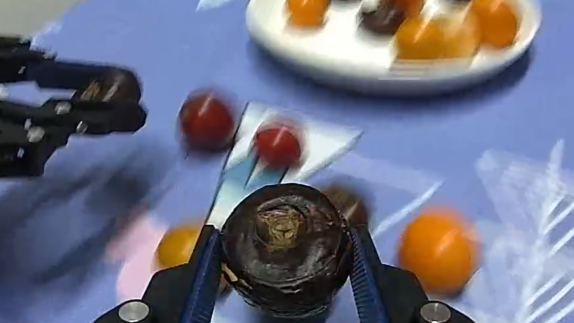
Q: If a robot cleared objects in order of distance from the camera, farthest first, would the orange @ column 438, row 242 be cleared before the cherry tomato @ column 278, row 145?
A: no
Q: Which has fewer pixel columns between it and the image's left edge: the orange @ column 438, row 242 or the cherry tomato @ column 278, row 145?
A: the cherry tomato
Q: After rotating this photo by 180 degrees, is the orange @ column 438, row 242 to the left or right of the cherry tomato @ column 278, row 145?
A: left
